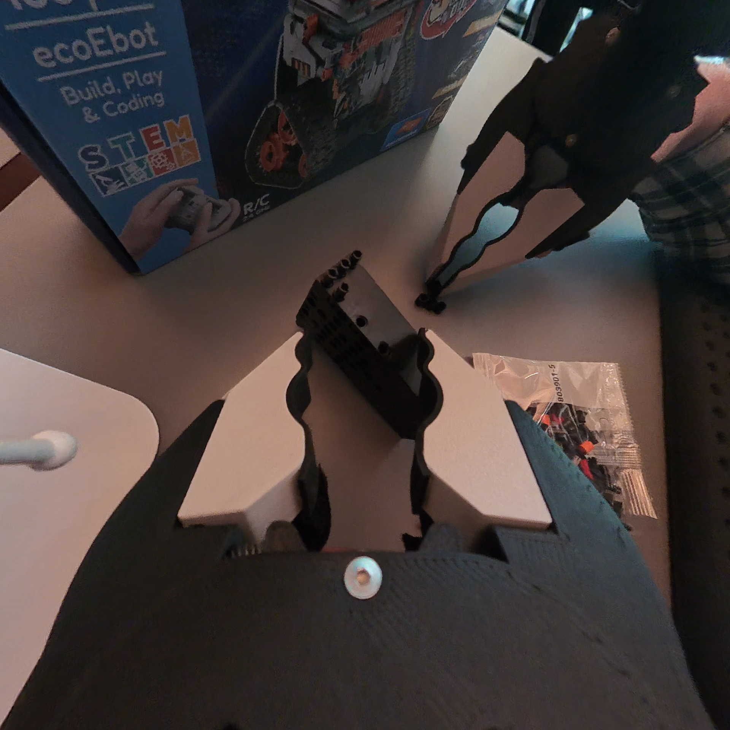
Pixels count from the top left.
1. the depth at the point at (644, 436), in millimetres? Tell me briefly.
The distance between the lens and the point at (644, 436) is 250 millimetres.
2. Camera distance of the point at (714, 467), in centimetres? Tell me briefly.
Along the camera's viewing axis, the point at (714, 467) is 23.0 centimetres out.
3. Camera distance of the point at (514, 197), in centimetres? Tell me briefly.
The estimated depth of the point at (514, 197) from the camera is 21.4 centimetres.
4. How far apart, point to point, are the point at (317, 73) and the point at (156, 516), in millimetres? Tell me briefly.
The point at (317, 73) and the point at (156, 516) are 207 millimetres apart.
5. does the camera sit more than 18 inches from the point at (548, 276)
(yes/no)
No
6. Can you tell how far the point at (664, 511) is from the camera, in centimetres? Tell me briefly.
The point at (664, 511) sits 23.2 centimetres from the camera.
